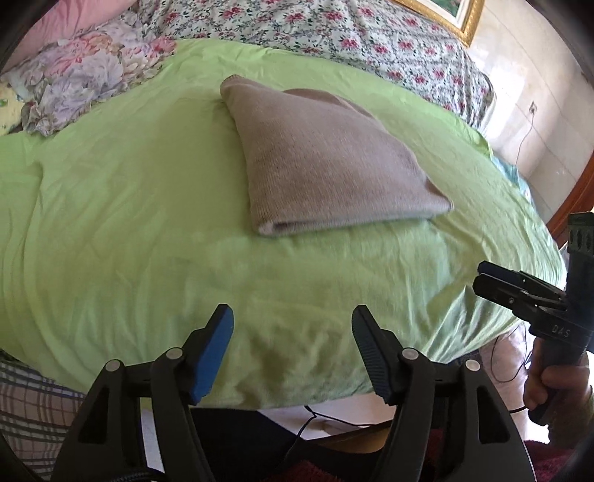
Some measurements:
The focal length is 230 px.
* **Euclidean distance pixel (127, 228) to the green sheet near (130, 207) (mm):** 24
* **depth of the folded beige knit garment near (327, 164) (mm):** 179
